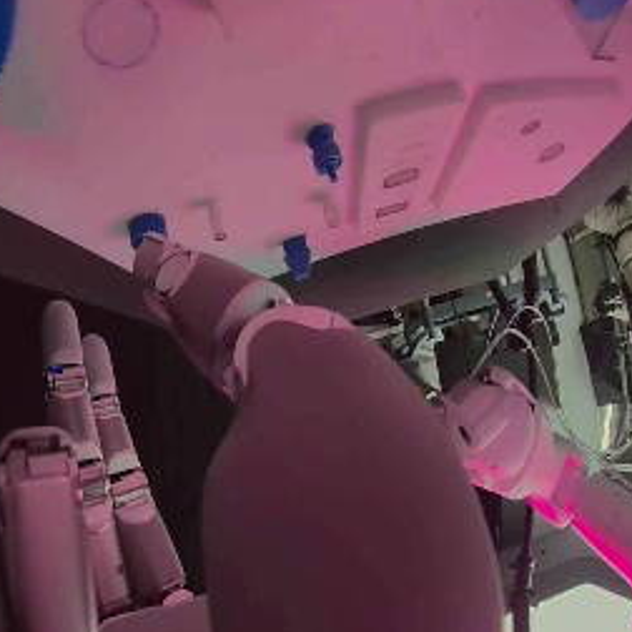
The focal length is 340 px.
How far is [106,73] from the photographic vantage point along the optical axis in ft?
0.304

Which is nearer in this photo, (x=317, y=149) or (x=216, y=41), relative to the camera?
(x=216, y=41)

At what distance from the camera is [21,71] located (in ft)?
0.235

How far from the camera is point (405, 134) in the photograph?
0.580 feet

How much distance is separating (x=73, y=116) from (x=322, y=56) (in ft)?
0.315

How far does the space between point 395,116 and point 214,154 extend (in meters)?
0.088

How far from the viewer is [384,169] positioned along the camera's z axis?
20.4 centimetres

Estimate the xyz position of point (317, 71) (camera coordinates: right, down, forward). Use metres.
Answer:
(0.006, -0.081, 0.134)

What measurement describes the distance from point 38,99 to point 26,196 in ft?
0.167

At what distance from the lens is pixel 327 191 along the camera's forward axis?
22.5 cm

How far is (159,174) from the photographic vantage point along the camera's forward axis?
0.150m

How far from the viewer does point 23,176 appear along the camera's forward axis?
10.4 cm

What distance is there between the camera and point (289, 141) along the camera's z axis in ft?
0.554

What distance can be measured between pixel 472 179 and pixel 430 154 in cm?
6.3

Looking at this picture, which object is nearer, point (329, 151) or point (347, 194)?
point (329, 151)

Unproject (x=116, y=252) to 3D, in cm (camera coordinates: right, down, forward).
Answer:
(-12.2, -3.8, 18.9)

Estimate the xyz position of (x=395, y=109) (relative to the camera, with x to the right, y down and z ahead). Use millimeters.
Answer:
(42, -80, 162)

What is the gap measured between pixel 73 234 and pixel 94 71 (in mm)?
94

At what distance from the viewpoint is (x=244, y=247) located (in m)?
0.257

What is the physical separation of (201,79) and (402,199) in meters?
0.165

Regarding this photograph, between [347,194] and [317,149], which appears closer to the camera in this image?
[317,149]

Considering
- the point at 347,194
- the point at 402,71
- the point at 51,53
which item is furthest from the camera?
the point at 347,194

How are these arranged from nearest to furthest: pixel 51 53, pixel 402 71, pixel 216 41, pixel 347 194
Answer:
pixel 51 53 → pixel 216 41 → pixel 402 71 → pixel 347 194
